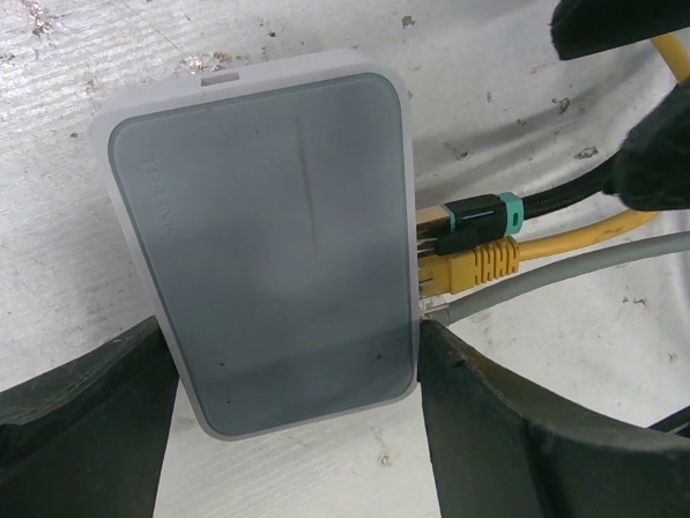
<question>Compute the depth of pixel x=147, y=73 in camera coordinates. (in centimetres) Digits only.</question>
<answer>14.3</answer>
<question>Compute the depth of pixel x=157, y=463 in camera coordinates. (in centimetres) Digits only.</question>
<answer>12.3</answer>
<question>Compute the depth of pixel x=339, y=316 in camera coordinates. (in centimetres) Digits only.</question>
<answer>13.6</answer>
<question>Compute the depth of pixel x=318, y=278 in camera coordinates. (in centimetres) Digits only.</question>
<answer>12.9</answer>
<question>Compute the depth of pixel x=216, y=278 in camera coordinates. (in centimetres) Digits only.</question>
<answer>12.2</answer>
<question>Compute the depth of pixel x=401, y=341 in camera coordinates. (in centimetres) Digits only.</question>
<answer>14.5</answer>
